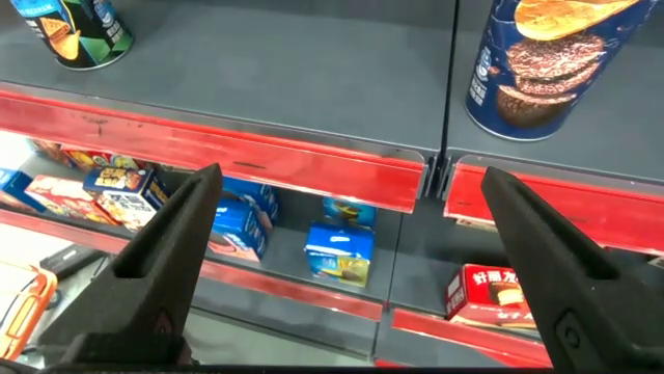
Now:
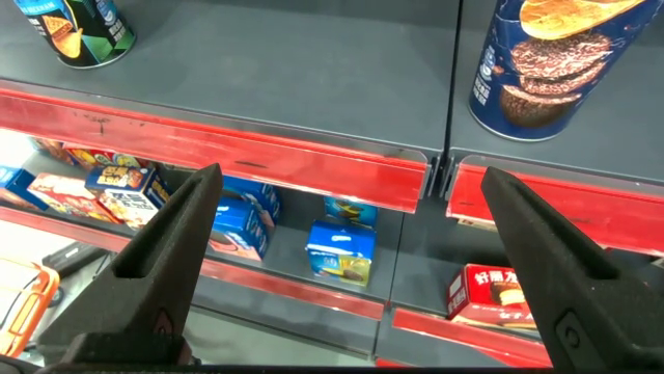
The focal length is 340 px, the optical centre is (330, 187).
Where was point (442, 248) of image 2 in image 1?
[441, 249]
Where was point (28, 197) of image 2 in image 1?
[25, 199]
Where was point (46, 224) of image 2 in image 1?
[43, 227]
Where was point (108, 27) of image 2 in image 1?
[106, 29]
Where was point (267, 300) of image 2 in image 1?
[265, 301]
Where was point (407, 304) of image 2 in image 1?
[405, 305]
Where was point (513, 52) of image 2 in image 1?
[508, 53]
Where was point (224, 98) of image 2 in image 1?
[222, 99]
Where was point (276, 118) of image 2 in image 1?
[274, 119]
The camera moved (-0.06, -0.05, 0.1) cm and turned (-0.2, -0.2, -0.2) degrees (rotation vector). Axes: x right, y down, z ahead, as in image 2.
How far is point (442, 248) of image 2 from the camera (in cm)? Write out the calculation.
In image 1: (441, 249)
Lens distortion: small
Corrected for the turn = (441, 249) rotated by (0.2, 0.2, 0.2) degrees = (442, 248)
Shift in x = 442 − 442 = 0 px, too small to triangulate
Depth by eye ≈ 63.6 cm
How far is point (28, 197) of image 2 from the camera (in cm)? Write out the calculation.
In image 1: (25, 199)
Lens distortion: small
Corrected for the turn = (25, 199) rotated by (0.2, 0.2, 0.2) degrees = (27, 197)
Shift in x = 27 − 28 = -1 px, too small to triangulate
Depth by eye ≈ 68.1 cm
